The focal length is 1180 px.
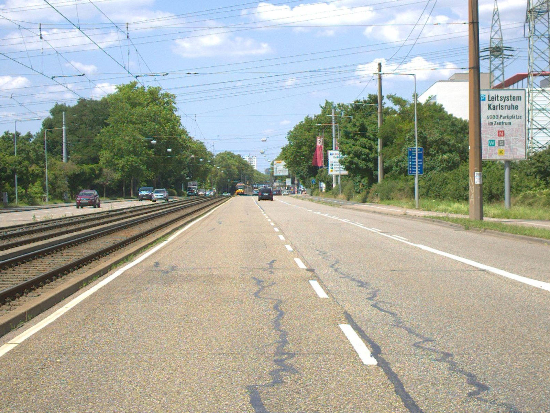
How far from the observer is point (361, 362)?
1024cm

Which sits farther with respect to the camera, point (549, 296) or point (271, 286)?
point (271, 286)

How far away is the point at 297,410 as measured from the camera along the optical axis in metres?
8.10

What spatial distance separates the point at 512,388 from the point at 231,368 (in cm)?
233

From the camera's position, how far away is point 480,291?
17.1m

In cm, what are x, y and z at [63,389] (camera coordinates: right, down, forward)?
(-158, 135, 878)

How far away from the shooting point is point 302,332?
1233 cm

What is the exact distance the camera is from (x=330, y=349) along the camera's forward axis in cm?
1102

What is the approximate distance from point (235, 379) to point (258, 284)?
8951 millimetres

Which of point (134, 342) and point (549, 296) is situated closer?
point (134, 342)

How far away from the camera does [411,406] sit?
8195mm

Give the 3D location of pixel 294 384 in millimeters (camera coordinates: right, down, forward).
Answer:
(152, 1381, 9219)

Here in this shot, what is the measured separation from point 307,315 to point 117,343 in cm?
315

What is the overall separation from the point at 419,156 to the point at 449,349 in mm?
69382

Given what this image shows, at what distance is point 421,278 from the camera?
19446 millimetres

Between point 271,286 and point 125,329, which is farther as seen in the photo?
point 271,286

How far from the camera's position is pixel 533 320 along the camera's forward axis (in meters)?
13.3

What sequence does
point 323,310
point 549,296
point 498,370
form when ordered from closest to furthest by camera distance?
1. point 498,370
2. point 323,310
3. point 549,296

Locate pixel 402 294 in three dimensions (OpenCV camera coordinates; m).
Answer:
(1.80, 1.23, 16.67)

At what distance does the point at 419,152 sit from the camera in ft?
262

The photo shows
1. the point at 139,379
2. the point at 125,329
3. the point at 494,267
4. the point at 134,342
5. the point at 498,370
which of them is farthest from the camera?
the point at 494,267

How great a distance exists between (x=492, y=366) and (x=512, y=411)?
1.95 metres

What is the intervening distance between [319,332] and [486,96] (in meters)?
32.7
